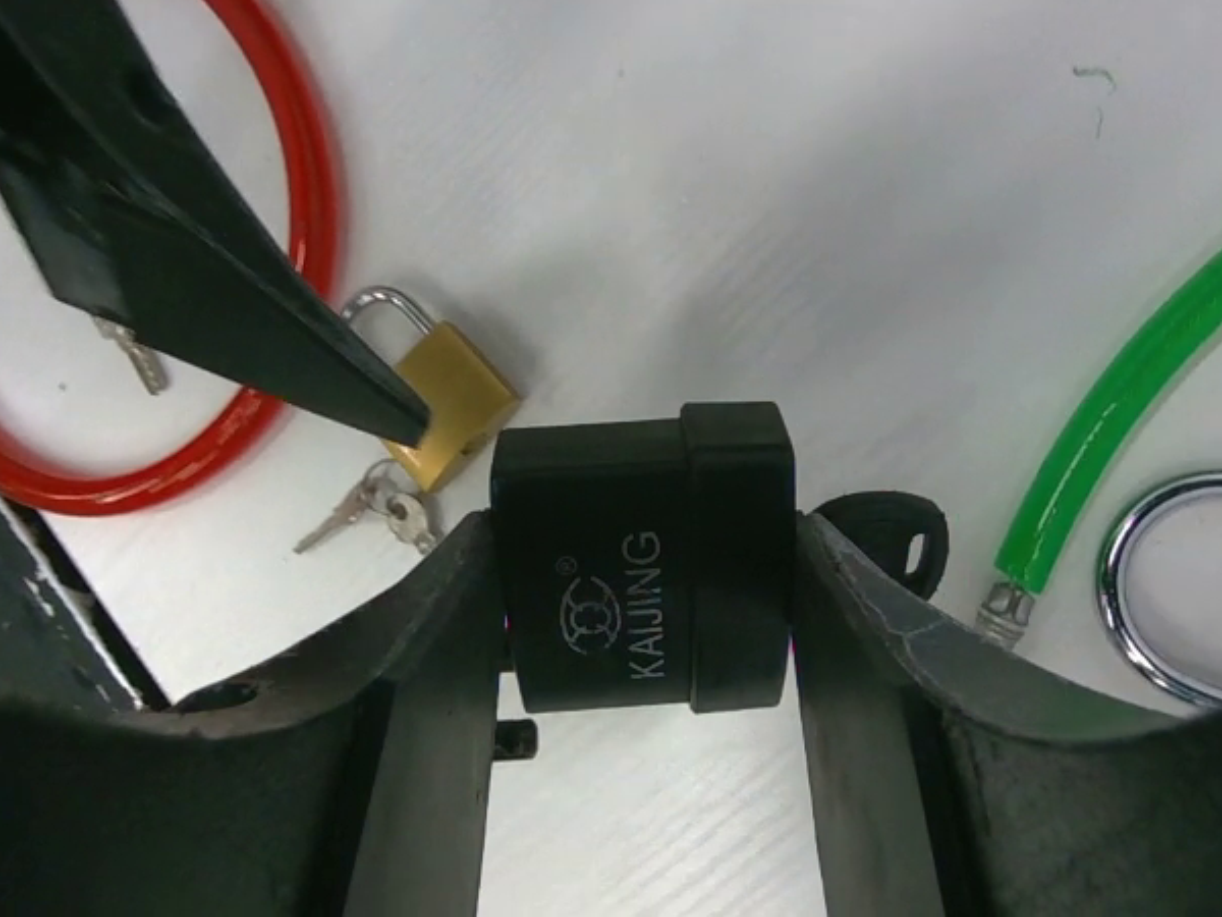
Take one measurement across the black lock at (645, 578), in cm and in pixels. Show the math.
True size ≈ 4.8 cm
Edge pixels: (640, 422), (649, 701)
Size in the image = √((649 - 640)² + (701 - 422)²) = 279 px
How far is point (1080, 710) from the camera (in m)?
0.068
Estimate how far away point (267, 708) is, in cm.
6.9
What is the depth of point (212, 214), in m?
0.142
